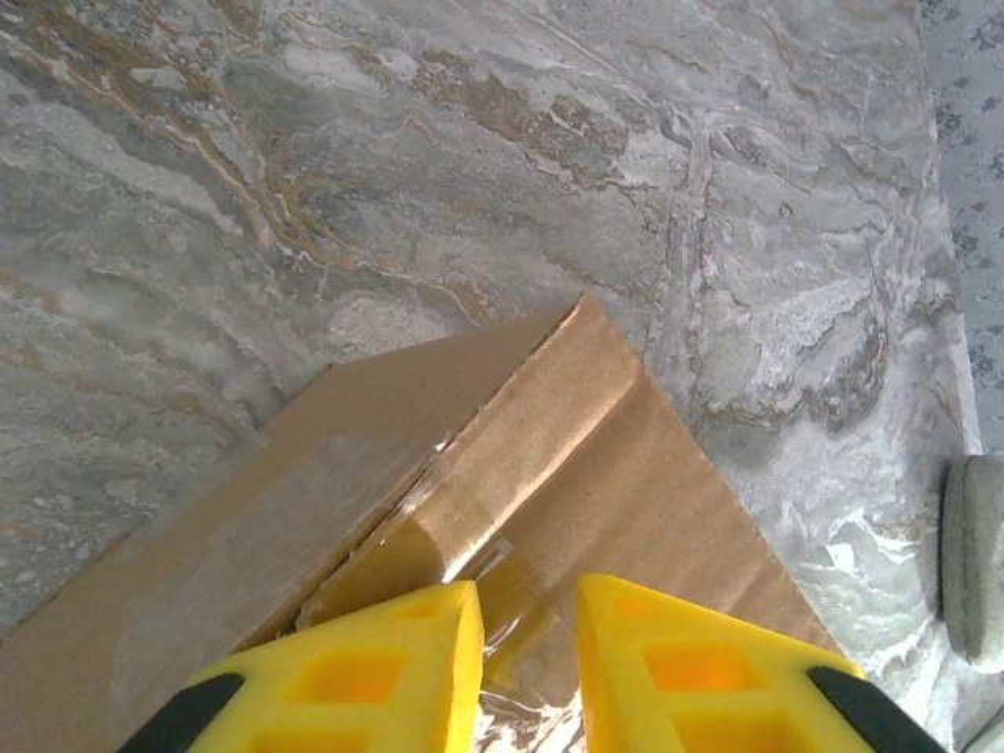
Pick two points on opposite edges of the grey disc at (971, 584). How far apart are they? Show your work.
Real size ≈ 15.6 cm
Endpoints: (971, 455), (971, 664)
Apparent size = 664 - 455 = 209 px
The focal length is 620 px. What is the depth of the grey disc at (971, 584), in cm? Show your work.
Distance from the camera = focal length * real size / apparent size = 620 * 15.6 / 209 = 46.3 cm
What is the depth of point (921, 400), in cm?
48.1
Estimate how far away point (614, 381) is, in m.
0.11
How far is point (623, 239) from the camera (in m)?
0.32
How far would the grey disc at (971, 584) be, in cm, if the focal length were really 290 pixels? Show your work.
Distance from the camera = focal length * real size / apparent size = 290 * 15.6 / 209 = 21.6 cm
